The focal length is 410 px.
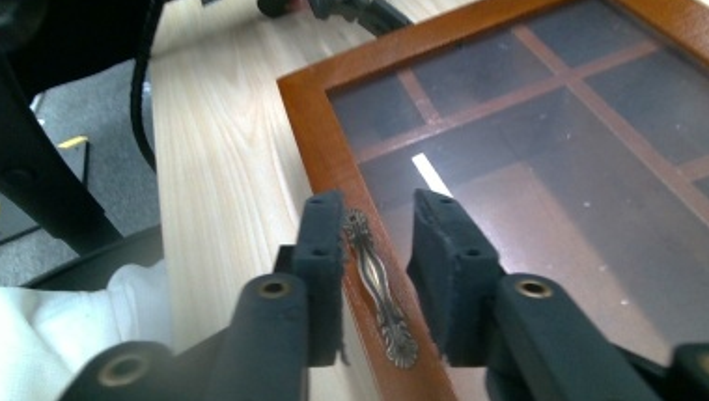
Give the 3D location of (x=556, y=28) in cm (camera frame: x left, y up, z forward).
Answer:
(-11.5, 9.8, 23.2)

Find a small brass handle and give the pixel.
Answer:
(372,275)

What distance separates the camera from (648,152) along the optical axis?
0.630ft

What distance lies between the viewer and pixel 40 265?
1.12 meters

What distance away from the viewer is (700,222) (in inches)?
6.82

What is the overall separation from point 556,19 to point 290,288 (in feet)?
0.79

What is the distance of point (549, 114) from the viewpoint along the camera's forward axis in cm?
21.0

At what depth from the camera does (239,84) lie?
32.1cm

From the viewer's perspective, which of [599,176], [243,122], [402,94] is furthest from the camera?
[243,122]

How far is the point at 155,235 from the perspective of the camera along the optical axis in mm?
433

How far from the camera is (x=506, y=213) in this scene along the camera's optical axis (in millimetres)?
193

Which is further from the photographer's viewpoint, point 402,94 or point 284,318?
point 402,94

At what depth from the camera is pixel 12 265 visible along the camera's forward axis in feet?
3.74

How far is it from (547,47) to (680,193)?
10.1cm

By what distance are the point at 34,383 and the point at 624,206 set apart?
14.15 inches

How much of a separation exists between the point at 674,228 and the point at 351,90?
0.17 meters

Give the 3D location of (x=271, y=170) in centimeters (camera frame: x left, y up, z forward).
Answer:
(5.5, 2.0, 26.8)

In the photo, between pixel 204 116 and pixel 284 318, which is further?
pixel 204 116
